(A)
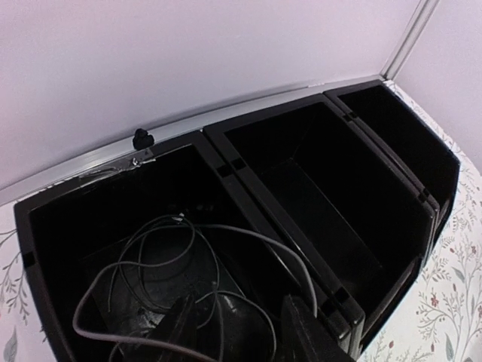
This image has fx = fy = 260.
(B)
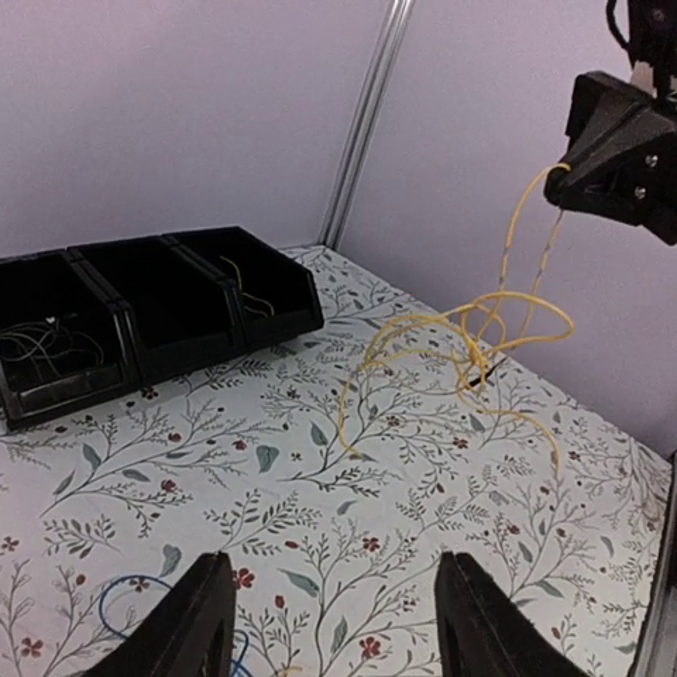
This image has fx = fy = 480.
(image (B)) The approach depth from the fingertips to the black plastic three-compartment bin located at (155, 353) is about 289 mm.
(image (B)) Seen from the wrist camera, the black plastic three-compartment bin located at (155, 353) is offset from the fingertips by 156 mm to the left.
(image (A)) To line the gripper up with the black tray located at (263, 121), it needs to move 17 mm to the right.
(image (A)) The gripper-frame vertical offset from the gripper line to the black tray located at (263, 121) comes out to 48 mm up.
